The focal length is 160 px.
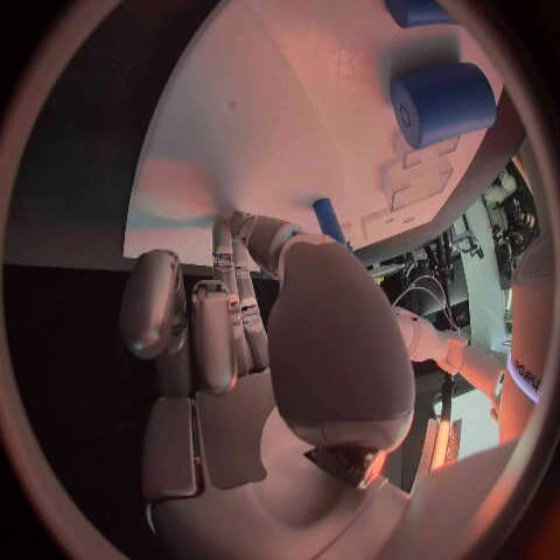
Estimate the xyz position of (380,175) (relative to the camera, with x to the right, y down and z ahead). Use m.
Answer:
(0.098, -0.078, 0.118)

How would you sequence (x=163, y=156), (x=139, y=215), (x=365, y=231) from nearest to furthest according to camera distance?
(x=163, y=156) → (x=139, y=215) → (x=365, y=231)

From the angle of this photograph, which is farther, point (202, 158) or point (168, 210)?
point (168, 210)

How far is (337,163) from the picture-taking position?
104 millimetres

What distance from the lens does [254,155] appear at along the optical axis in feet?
0.287

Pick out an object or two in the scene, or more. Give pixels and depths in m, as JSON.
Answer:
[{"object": "task board", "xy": [316, 105], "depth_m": 0.062}]

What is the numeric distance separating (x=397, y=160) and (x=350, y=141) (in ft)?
0.172

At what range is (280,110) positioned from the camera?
6.3 centimetres

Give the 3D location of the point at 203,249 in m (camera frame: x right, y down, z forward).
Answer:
(-0.094, -0.030, 0.188)

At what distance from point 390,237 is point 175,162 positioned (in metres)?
0.399

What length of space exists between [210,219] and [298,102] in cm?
10.8

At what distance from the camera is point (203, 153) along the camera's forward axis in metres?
0.075

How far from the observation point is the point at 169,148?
0.206ft

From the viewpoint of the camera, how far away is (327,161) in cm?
10.1

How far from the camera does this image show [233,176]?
3.87 inches

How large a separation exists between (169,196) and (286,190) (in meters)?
0.093

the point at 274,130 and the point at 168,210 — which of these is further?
the point at 168,210

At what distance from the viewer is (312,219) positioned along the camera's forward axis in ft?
0.589
